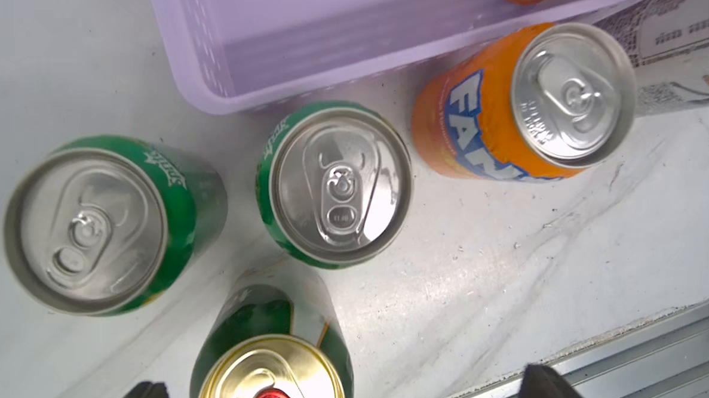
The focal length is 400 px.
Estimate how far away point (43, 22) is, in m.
0.24
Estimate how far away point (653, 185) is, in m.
0.29
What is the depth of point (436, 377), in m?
0.27
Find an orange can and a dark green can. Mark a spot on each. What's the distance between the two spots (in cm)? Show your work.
Orange can: at (526, 114), depth ≈ 15.7 cm
Dark green can: at (116, 212), depth ≈ 14.0 cm
Offset across the image ≈ 15.5 cm
Depth offset = 15.7 - 14.0 = 1.7 cm
Distance = √(offset across the image² + depth offset²) = √(15.5² + 1.7²) = 15.6 cm
